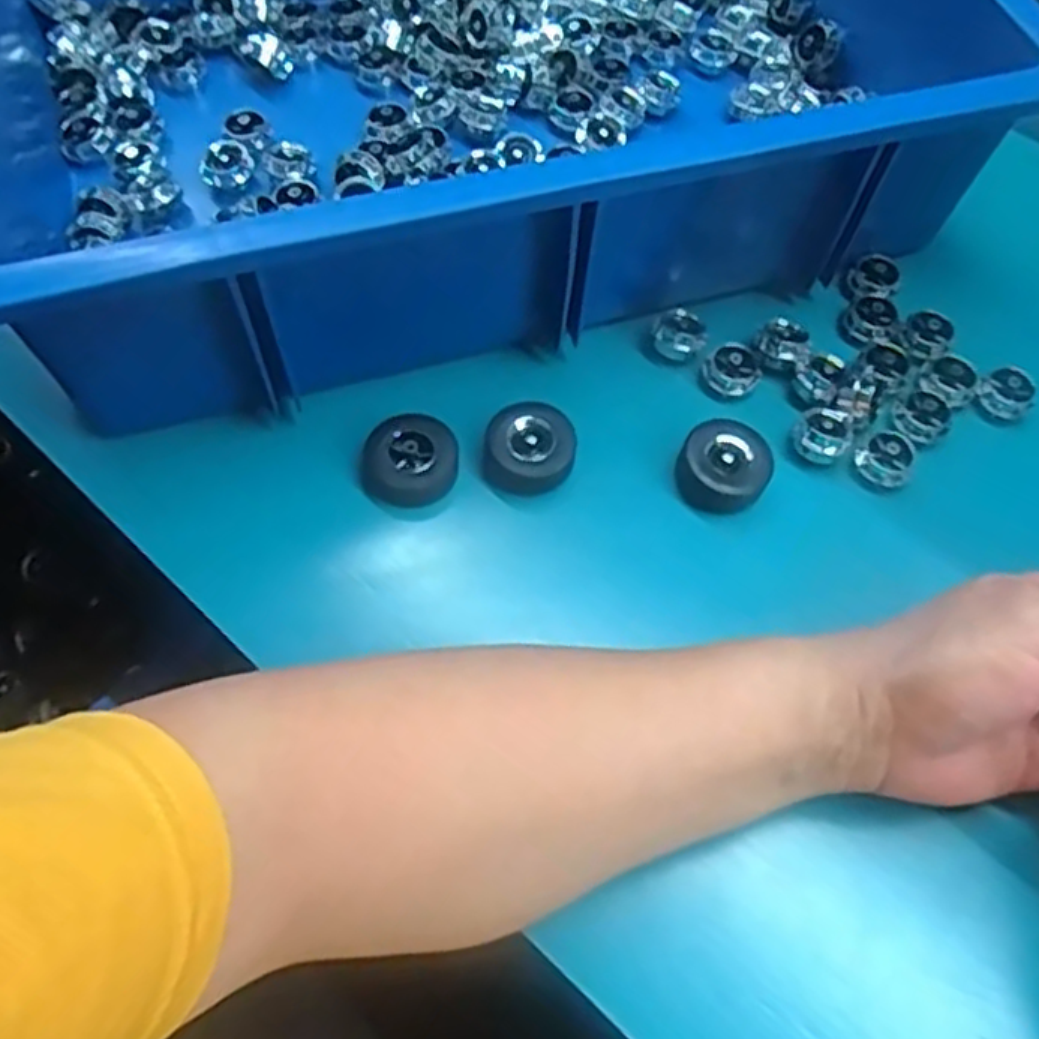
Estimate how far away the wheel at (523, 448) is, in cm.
39.0
